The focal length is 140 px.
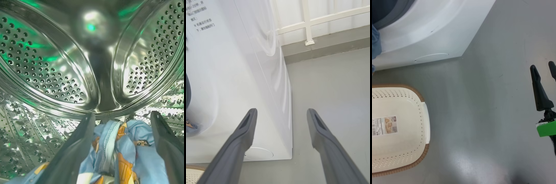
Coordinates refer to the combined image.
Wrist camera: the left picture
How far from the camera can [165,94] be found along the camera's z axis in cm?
32.5

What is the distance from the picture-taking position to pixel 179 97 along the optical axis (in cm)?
28.0

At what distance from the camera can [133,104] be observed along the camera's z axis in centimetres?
36.3

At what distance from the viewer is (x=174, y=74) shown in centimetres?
30.7

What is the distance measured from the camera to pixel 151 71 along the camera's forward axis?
325mm

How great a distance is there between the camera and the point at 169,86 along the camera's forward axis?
320 mm

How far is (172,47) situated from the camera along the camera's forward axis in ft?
0.96
